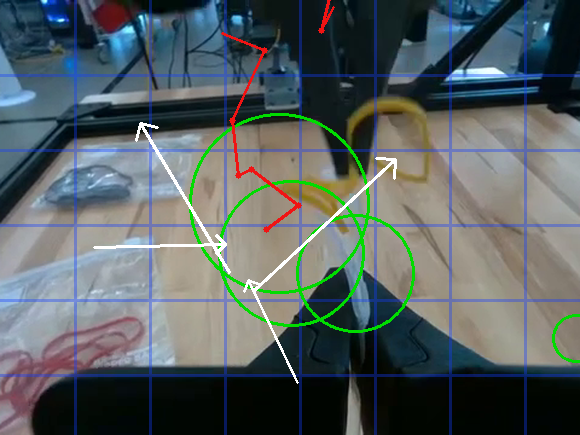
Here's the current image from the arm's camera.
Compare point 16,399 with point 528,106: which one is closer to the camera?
point 16,399
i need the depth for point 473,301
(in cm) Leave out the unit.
29.4
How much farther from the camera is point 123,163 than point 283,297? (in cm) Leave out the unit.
19.8
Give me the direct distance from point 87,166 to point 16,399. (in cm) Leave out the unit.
32.0
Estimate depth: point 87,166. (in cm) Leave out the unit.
51.0
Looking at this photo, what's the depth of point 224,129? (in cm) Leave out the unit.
58.2
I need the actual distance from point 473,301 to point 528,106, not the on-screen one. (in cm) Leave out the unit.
44.2
